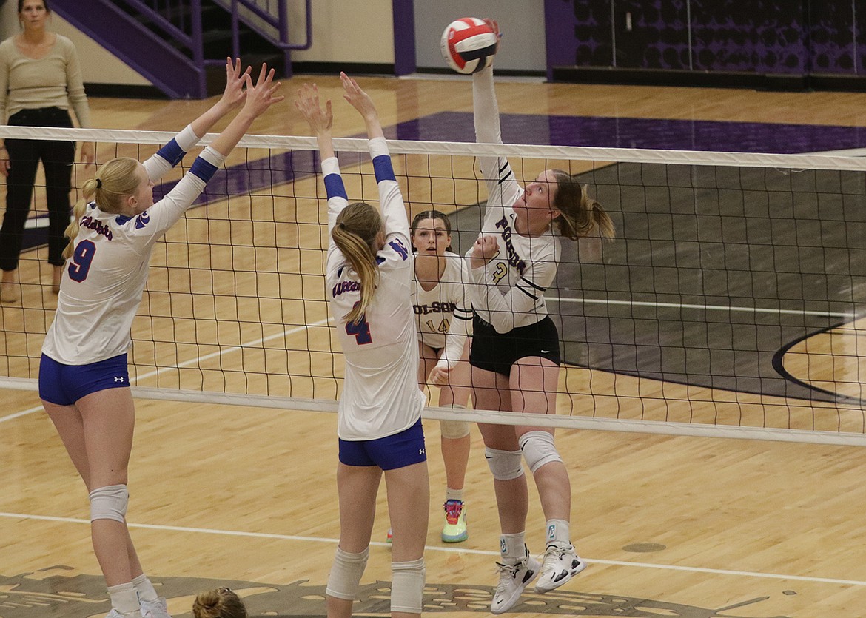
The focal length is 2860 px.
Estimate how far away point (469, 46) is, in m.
10.84
